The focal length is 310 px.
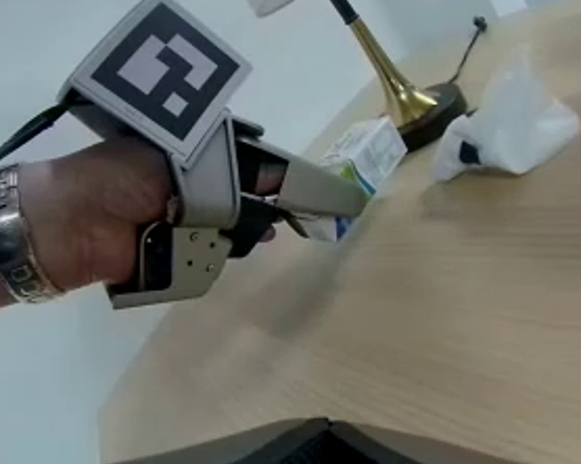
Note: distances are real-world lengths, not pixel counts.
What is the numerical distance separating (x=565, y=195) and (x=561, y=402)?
129 millimetres

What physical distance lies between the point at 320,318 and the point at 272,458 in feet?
0.53

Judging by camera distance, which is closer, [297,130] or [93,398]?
[93,398]

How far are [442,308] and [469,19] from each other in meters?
1.05

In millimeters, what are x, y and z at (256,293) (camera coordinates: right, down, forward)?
(-38, 66, 334)

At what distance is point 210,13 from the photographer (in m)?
0.56

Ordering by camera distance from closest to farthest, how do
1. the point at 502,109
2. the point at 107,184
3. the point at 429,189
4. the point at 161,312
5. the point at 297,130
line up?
the point at 107,184 → the point at 502,109 → the point at 429,189 → the point at 161,312 → the point at 297,130

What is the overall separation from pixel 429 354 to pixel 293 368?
103 mm

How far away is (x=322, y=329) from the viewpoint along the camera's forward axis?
0.727 feet

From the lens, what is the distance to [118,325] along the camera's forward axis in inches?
18.17

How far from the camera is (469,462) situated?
2.48 inches

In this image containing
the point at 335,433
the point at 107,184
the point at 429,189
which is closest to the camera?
the point at 335,433

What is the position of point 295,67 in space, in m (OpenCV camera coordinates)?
(0.004, -0.356, 0.655)

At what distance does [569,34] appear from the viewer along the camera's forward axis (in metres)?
0.28

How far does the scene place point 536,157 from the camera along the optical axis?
0.17 meters

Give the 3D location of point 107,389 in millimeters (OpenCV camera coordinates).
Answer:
(-301, 242, 442)

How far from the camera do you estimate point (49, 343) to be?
0.41 metres

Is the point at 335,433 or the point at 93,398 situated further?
the point at 93,398

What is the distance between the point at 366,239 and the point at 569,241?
15.9cm

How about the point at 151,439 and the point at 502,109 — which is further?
the point at 151,439

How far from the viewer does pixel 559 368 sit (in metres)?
0.10

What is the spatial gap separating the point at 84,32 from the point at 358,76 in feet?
1.95

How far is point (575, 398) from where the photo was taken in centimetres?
8.2
